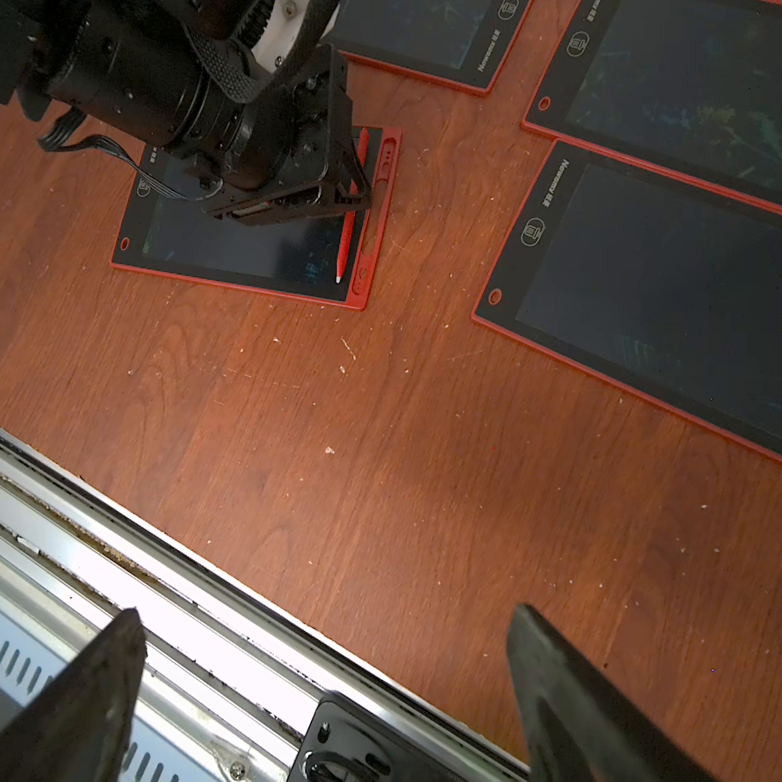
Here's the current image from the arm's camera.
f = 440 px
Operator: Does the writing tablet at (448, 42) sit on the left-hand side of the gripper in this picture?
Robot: no
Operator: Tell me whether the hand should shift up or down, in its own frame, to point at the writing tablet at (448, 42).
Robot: up
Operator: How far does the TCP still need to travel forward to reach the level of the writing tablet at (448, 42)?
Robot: about 0.357 m
